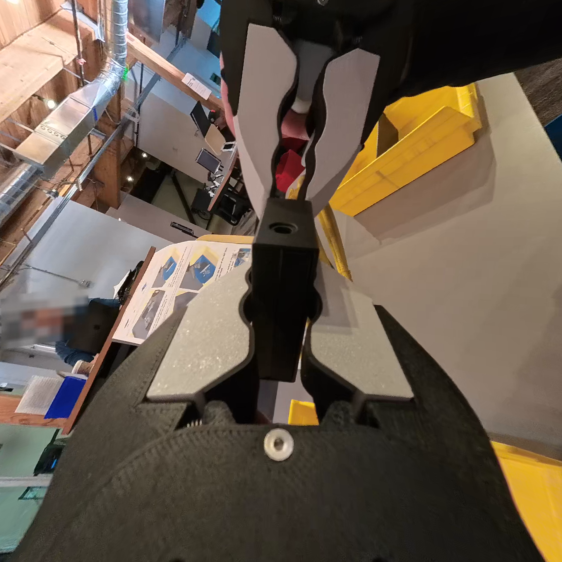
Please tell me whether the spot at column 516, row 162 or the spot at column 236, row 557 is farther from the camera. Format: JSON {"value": "spot at column 516, row 162"}
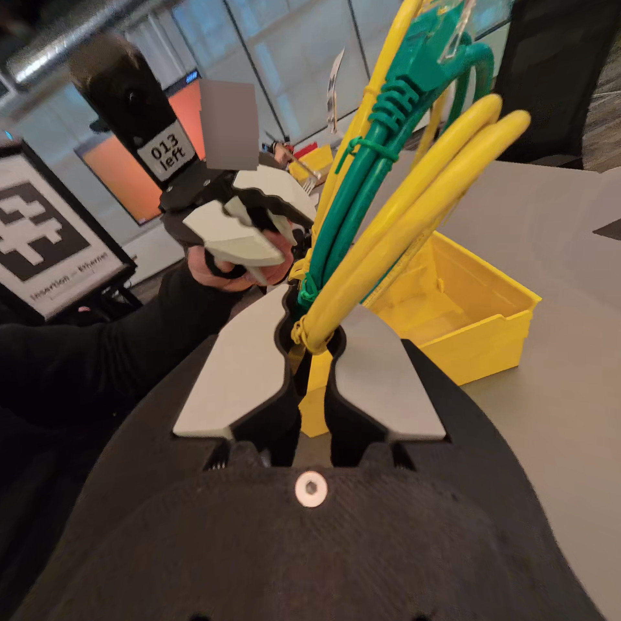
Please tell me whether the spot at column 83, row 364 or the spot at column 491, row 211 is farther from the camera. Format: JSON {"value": "spot at column 491, row 211"}
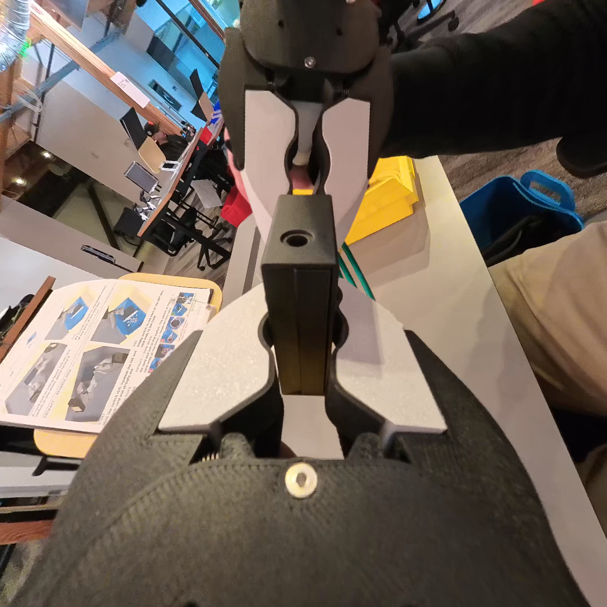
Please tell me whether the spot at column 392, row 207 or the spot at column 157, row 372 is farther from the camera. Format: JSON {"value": "spot at column 392, row 207"}
